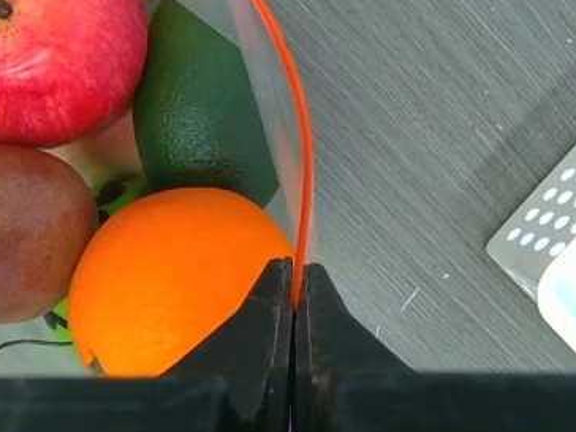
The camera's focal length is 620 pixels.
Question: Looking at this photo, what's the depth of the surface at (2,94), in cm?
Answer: 19.0 centimetres

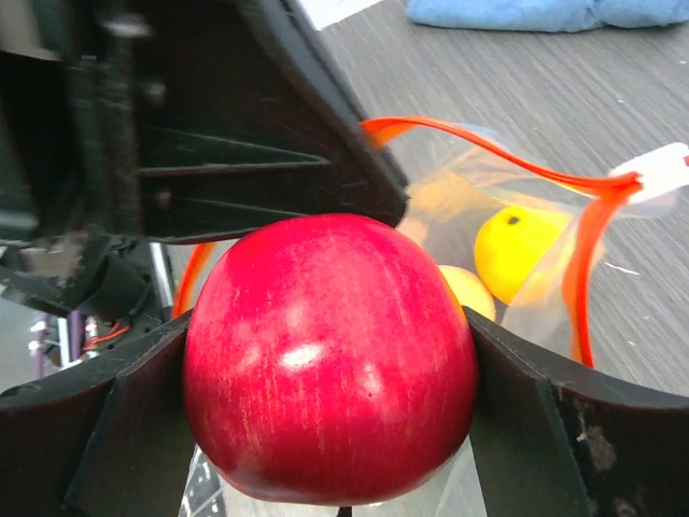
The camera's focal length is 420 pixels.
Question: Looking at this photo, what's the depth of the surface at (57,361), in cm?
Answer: 42.4 centimetres

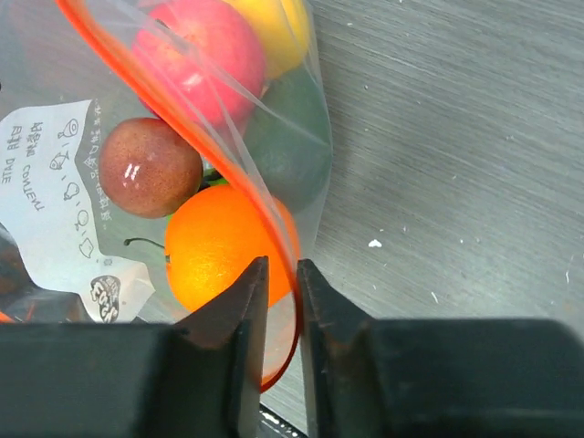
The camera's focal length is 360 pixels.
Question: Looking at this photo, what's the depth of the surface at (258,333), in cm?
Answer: 10.0 centimetres

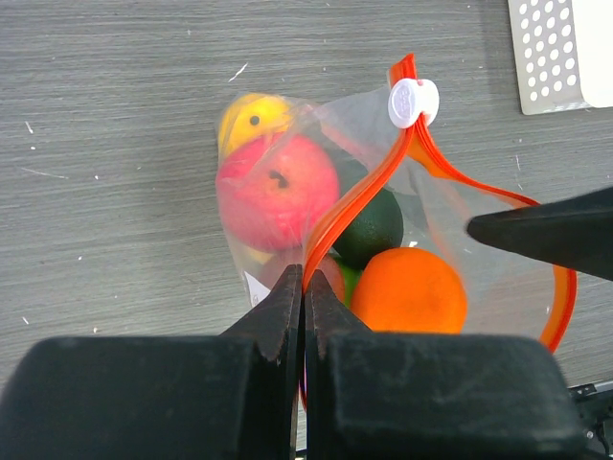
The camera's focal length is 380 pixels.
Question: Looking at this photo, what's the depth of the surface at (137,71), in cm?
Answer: 33.2 centimetres

